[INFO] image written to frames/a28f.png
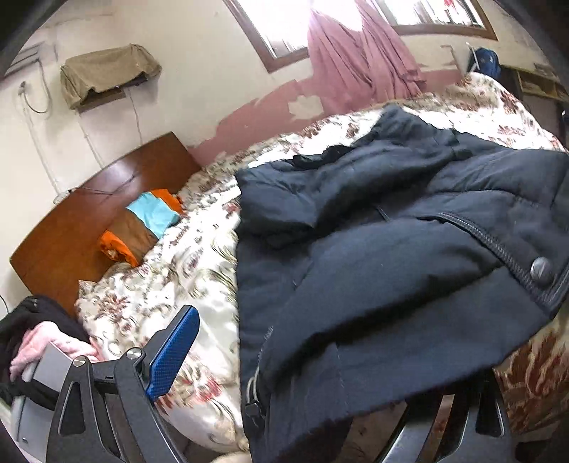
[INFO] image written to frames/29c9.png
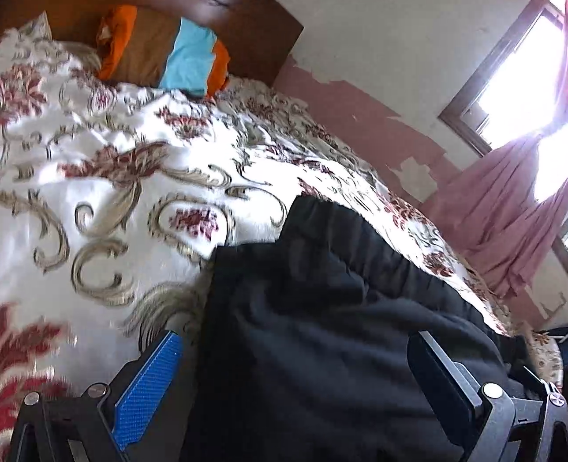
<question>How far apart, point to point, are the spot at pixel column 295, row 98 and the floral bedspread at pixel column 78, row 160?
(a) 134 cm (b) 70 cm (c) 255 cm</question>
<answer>a</answer>
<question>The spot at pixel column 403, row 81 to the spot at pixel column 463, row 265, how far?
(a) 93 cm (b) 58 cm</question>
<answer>a</answer>
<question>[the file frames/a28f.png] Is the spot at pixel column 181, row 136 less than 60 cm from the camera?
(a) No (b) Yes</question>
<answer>a</answer>
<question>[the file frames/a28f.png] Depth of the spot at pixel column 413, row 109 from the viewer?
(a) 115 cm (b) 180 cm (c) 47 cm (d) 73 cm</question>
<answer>d</answer>
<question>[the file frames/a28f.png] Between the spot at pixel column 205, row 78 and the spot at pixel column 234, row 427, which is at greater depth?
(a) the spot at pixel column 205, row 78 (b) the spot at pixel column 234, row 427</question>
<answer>a</answer>
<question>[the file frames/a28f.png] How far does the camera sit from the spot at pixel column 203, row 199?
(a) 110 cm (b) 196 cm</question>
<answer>a</answer>
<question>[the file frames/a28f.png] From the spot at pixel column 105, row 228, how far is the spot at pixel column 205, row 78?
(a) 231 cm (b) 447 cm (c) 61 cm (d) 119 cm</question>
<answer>d</answer>
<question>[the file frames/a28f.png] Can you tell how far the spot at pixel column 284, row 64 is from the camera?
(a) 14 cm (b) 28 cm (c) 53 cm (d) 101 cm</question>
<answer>d</answer>
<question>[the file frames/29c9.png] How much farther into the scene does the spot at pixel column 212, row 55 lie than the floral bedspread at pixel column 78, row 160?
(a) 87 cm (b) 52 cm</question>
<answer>b</answer>
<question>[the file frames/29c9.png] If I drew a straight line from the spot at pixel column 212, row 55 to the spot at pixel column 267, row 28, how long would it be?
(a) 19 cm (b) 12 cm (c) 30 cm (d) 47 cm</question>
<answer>d</answer>
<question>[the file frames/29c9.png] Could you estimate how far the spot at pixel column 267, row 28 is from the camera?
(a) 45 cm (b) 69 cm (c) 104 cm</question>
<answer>c</answer>
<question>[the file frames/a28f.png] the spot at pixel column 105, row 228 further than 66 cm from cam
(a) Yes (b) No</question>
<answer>a</answer>
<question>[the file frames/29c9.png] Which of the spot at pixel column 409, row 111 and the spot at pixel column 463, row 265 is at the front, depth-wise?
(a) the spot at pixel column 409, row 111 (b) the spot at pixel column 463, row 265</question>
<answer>b</answer>
